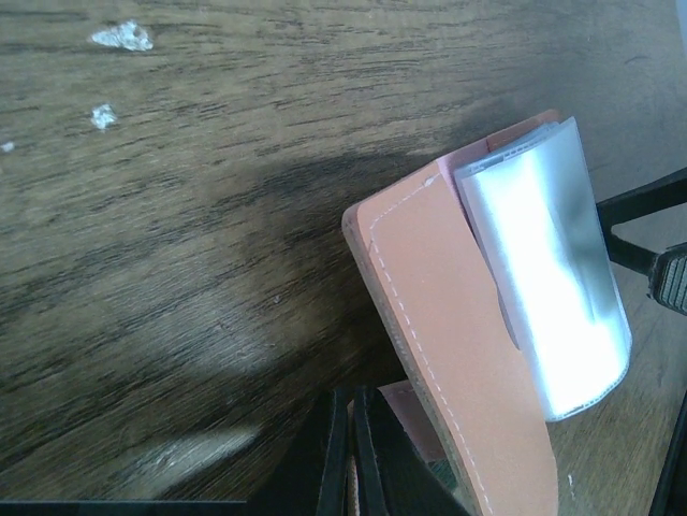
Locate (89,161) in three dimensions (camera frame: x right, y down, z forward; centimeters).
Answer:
(-4.4, -1.7, 7.1)

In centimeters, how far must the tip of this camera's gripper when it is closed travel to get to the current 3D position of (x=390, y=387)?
1.9

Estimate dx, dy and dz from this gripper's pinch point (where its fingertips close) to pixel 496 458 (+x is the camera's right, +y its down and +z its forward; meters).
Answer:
(0.036, 0.013, 0.006)

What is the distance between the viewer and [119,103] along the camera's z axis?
0.246 feet

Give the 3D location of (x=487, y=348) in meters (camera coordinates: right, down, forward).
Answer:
(0.039, 0.024, 0.116)

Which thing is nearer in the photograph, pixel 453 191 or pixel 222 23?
pixel 222 23

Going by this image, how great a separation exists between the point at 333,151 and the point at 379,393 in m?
0.06

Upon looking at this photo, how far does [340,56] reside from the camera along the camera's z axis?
11.2 cm

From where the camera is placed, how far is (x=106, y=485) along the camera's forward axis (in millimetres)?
68

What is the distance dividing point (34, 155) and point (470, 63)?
0.469ft

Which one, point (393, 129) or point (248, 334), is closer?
point (248, 334)

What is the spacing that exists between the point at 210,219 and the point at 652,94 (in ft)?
1.29

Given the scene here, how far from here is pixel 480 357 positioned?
0.361ft

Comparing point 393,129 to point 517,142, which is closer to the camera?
point 393,129

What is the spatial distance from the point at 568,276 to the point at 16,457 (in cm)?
15.0

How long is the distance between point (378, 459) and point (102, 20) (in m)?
0.09

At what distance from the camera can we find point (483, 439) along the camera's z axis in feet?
0.32

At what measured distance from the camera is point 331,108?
108mm

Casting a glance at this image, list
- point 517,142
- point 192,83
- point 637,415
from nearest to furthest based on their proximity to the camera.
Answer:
point 192,83, point 517,142, point 637,415

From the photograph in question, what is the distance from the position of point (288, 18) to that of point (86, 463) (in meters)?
0.10

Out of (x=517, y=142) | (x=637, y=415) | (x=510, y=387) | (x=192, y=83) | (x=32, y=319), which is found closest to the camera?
(x=32, y=319)

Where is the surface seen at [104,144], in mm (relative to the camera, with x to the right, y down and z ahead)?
(-43, -20, 73)

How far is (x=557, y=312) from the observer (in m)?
0.14

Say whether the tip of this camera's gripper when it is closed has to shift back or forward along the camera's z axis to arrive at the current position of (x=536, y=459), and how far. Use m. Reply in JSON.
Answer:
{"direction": "forward", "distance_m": 0.027}

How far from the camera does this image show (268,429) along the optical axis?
8.8 centimetres

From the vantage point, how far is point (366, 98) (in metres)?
0.12

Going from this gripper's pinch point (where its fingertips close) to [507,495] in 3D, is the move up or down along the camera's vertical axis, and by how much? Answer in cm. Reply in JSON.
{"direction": "down", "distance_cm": 2.2}
